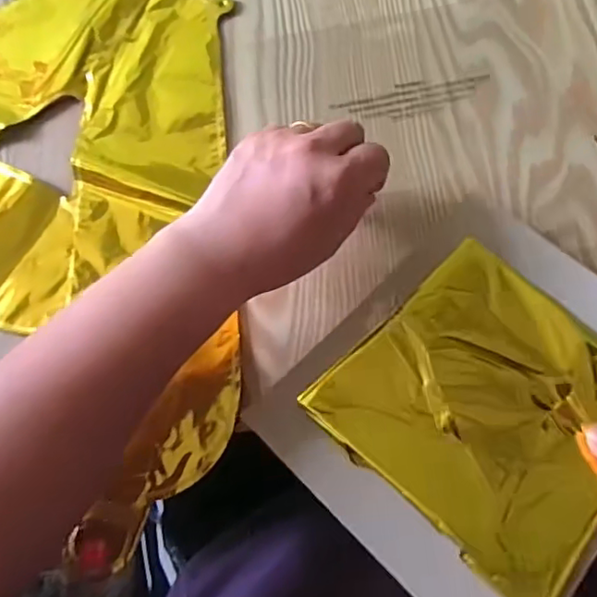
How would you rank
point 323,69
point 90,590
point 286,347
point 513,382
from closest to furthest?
point 513,382 < point 286,347 < point 323,69 < point 90,590

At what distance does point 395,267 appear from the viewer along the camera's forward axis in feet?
1.182

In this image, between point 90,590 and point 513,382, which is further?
point 90,590

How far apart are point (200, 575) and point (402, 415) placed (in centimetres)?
22.3

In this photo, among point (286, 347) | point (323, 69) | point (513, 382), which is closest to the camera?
point (513, 382)

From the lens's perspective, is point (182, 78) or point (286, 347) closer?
point (286, 347)

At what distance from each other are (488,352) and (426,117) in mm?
171

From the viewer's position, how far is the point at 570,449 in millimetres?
297

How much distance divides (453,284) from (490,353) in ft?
0.138

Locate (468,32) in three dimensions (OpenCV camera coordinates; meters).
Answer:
(0.124, -0.194, 0.402)

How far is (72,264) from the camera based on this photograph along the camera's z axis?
0.379m

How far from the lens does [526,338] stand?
31.4 centimetres

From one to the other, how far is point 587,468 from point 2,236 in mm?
366

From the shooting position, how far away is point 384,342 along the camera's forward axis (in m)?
0.315

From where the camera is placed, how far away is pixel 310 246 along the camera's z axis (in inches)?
11.55

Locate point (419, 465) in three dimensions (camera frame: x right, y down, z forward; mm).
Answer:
(60, 80, 293)

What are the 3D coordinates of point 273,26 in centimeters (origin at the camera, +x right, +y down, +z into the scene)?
(-1.8, -20.2, 41.7)

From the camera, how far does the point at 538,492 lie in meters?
0.283

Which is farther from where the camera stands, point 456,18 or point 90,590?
point 90,590

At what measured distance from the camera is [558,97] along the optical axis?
38.6 cm

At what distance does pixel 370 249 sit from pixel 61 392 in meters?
0.196

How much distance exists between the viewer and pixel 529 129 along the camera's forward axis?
38.2 centimetres

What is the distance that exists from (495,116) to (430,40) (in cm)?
7.6
